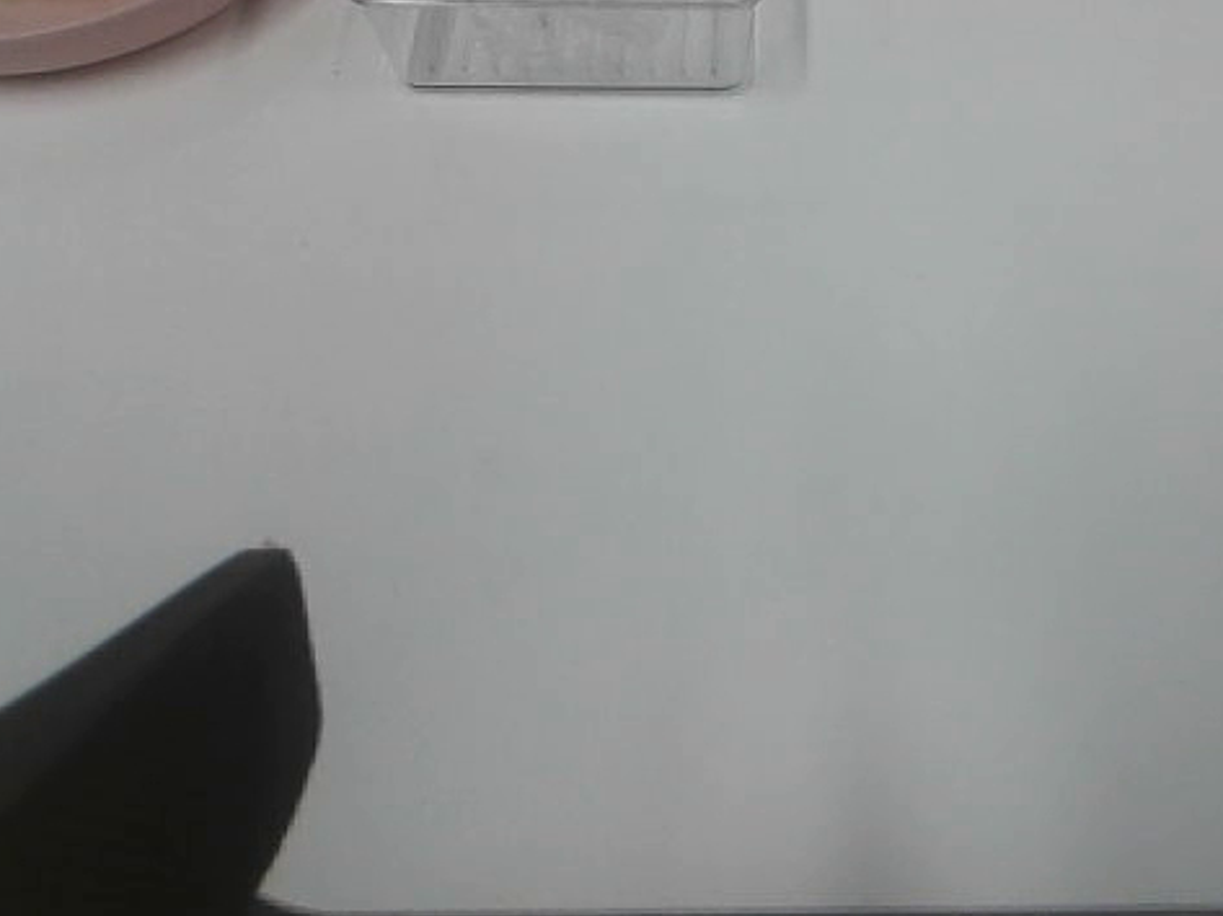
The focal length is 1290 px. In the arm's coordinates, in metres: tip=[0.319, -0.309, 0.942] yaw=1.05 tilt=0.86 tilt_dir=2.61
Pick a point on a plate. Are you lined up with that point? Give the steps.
Plate: pixel (14, 29)
Where the gripper would land if it went straight down: (750, 847)
Gap right in the picture ≈ -0.257 m
Gap up in the picture ≈ 0.264 m
Picture right, in the arm's axes = (cos(yaw), sin(yaw)) = (cos(1.05), sin(1.05)) = (0.498, 0.867)
Picture up, in the arm's axes = (-sin(yaw), cos(yaw)) = (-0.867, 0.498)
Move = gap right · picture right + gap up · picture up = -0.257 · (0.498, 0.867) + 0.264 · (-0.867, 0.498) = (-0.357, -0.091) m
Target = tip + move = (0.319, -0.309) + (-0.357, -0.091) = (-0.038, -0.400) m
Length of the move = √((-0.357)² + (-0.091)²) = 0.368 m
Lined up (within 0.02 m)? 0.368 ≥ 0.02, so no
